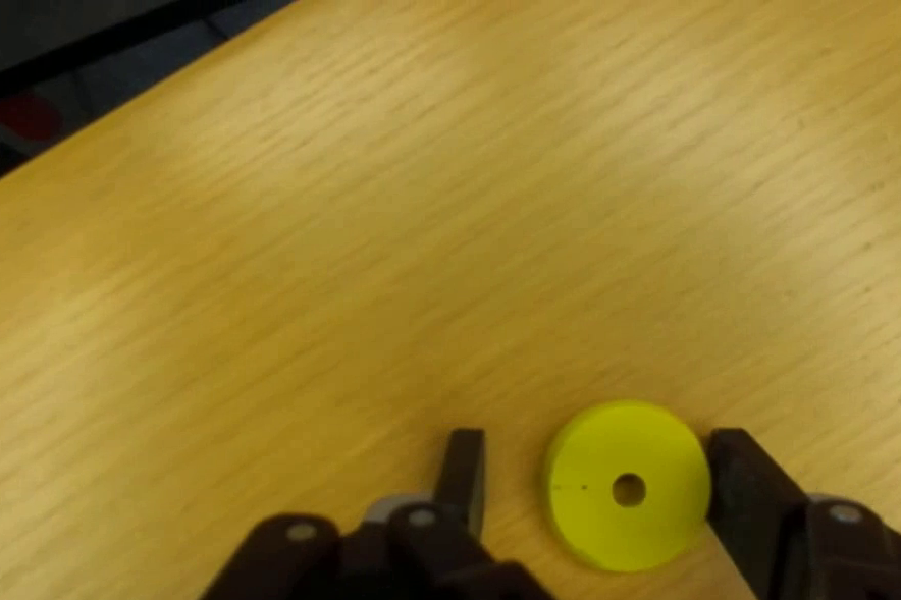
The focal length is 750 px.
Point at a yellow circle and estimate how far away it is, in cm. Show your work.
Pixel: (627, 475)
Edges: (618, 401), (639, 570)
Size in pixels = √((639 − 618)² + (570 − 401)²) = 170 px
Physical size ≈ 3.7 cm
Depth = focal length × physical size ÷ size in pixels = 750 × 3.7 ÷ 170 = 16.3 cm
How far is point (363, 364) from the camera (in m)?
0.168
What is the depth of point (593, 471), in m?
0.162
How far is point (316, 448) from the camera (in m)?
0.168
